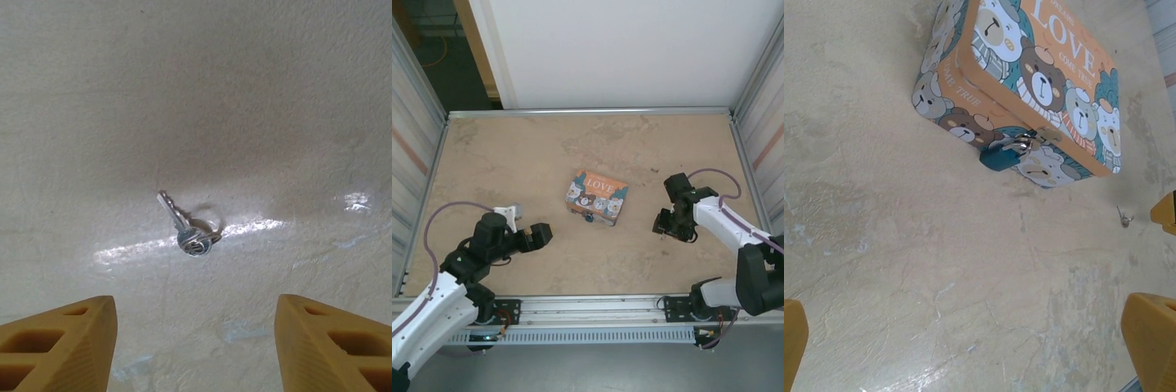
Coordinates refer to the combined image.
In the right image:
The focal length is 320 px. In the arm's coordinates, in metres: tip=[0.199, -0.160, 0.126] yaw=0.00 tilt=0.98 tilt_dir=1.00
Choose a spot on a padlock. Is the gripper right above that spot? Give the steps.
Padlock: pixel (1004, 151)
Spot straight below the gripper: (833, 302)
Gap right in the picture ≈ 0.111 m
Gap up in the picture ≈ 0.117 m
Picture right, in the arm's axes = (cos(yaw), sin(yaw)) = (cos(0.00), sin(0.00)) = (1.000, 0.000)
Picture up, in the arm's axes = (-sin(yaw), cos(yaw)) = (0.000, 1.000)
Move = gap right × picture right + gap up × picture up = 0.111 × (1.000, 0.000) + 0.117 × (0.000, 1.000) = (0.111, 0.117) m
New position = tip + move = (0.199, -0.160) + (0.111, 0.117) = (0.310, -0.043) m
Distance to move = √(0.111² + 0.117²) = 0.161 m
Lined up (within 0.02 m)? 0.161 ≥ 0.02, so no
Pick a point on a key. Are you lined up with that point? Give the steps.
Key: pixel (1124, 216)
Spot straight below the gripper: (833, 302)
Gap right in the picture ≈ 0.361 m
Gap up in the picture ≈ 0.107 m
Picture right, in the arm's axes = (cos(yaw), sin(yaw)) = (cos(0.00), sin(0.00)) = (1.000, 0.000)
Picture up, in the arm's axes = (-sin(yaw), cos(yaw)) = (0.000, 1.000)
Move = gap right × picture right + gap up × picture up = 0.361 × (1.000, 0.000) + 0.107 × (0.000, 1.000) = (0.361, 0.107) m
New position = tip + move = (0.199, -0.160) + (0.361, 0.107) = (0.560, -0.053) m
Distance to move = √(0.361² + 0.107²) = 0.377 m
Lined up (within 0.02 m)? 0.377 ≥ 0.02, so no
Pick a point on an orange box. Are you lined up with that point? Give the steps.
Orange box: pixel (1043, 73)
Spot straight below the gripper: (833, 302)
Gap right in the picture ≈ 0.101 m
Gap up in the picture ≈ 0.156 m
Picture right, in the arm's axes = (cos(yaw), sin(yaw)) = (cos(0.00), sin(0.00)) = (1.000, 0.000)
Picture up, in the arm's axes = (-sin(yaw), cos(yaw)) = (0.000, 1.000)
Move = gap right × picture right + gap up × picture up = 0.101 × (1.000, 0.000) + 0.156 × (0.000, 1.000) = (0.101, 0.156) m
New position = tip + move = (0.199, -0.160) + (0.101, 0.156) = (0.300, -0.004) m
Distance to move = √(0.101² + 0.156²) = 0.186 m
Lined up (within 0.02 m)? 0.186 ≥ 0.02, so no
